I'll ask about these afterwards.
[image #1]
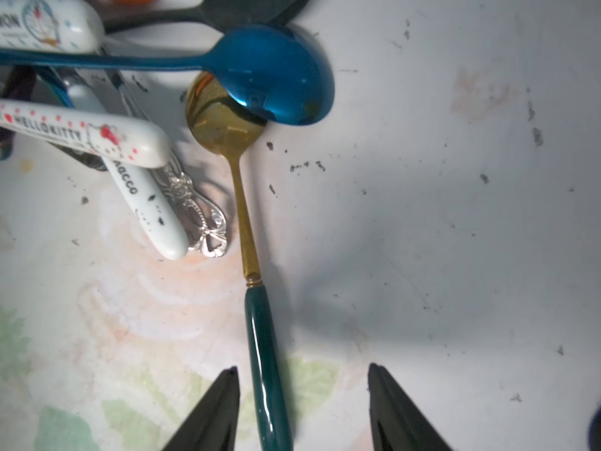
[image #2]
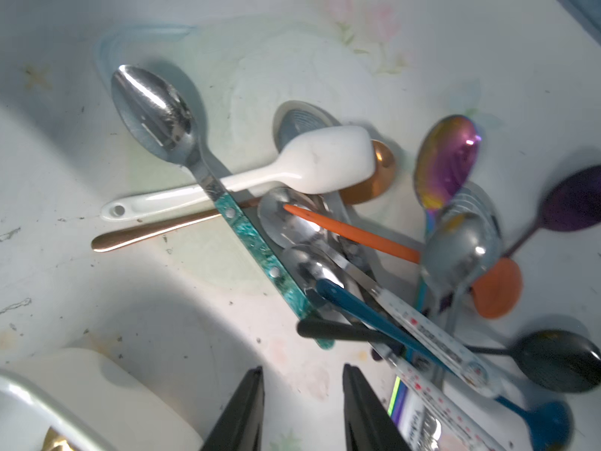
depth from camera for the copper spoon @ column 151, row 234 About 177mm
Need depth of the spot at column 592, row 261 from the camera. About 198mm
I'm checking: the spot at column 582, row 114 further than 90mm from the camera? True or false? True
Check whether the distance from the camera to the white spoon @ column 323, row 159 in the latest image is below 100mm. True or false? False
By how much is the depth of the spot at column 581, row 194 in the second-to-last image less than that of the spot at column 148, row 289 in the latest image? 43mm
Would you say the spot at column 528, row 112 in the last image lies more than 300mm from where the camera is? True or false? False
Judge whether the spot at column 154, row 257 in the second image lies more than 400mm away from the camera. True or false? False
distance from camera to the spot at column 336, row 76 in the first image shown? About 127mm
